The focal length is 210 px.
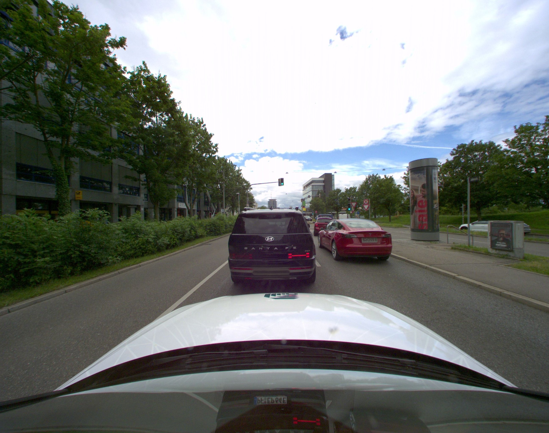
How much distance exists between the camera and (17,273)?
4453 mm

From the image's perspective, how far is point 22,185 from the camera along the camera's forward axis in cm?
1234

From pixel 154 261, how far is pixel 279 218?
6432 millimetres

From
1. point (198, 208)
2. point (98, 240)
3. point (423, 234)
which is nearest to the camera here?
point (98, 240)

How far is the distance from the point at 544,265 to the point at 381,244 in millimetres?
4036

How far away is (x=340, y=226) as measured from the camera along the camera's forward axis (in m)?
7.12

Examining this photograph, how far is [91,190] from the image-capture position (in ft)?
55.9

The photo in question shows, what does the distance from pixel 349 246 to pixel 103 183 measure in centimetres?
2156

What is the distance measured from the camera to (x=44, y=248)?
15.9ft

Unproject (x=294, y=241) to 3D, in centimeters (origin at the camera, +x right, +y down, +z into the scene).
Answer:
(30, 49, 389)

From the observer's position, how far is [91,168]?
16917 millimetres

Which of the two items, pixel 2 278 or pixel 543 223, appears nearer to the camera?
pixel 2 278

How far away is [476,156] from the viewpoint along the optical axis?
3051cm

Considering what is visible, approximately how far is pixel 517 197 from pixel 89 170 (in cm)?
4857

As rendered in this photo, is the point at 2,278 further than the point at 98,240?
No

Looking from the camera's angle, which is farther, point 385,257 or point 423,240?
point 423,240

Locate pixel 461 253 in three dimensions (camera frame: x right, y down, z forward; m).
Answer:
(6.64, 1.36, 7.45)

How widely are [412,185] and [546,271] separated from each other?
8.40 metres

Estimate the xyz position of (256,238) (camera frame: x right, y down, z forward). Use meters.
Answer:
(-0.41, 0.43, 3.81)

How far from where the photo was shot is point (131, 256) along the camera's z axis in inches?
318

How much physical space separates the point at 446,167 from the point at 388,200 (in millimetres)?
11291

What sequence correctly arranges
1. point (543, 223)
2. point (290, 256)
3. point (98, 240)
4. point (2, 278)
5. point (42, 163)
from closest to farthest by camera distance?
point (290, 256) → point (2, 278) → point (98, 240) → point (42, 163) → point (543, 223)

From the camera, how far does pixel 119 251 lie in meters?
7.14
